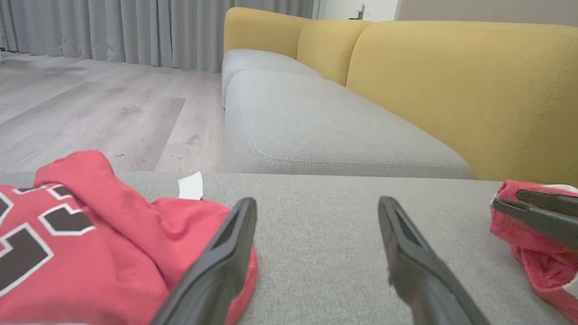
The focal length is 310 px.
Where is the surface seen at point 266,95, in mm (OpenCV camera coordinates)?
(-67, -203, 964)

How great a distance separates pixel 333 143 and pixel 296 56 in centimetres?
221.8

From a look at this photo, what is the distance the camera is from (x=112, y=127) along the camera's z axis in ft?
5.104

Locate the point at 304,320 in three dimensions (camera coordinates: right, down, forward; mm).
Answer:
(10, 106, 197)

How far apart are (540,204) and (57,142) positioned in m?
1.601

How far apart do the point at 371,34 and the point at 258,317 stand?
4.826 ft

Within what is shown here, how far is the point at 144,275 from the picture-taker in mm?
180

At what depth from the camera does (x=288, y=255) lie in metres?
0.257

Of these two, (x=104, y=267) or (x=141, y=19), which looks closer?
(x=104, y=267)

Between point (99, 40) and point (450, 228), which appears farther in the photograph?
point (99, 40)

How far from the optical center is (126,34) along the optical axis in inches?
125.80

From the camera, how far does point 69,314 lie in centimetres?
15.3

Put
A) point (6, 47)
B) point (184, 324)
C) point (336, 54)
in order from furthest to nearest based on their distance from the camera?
point (6, 47) > point (336, 54) > point (184, 324)

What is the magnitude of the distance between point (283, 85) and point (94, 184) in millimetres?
959

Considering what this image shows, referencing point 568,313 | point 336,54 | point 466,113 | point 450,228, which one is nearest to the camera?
point 568,313

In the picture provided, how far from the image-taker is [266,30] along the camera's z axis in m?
2.626

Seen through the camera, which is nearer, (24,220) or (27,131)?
(24,220)

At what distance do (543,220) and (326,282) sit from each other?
18.5 centimetres

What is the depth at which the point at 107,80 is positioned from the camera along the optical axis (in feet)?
8.004

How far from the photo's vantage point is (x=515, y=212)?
0.251 metres

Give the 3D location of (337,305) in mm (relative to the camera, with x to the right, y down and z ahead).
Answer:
(35, 104, 211)

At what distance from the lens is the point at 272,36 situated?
8.677 ft

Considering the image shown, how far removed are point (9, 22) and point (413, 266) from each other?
407.1 centimetres
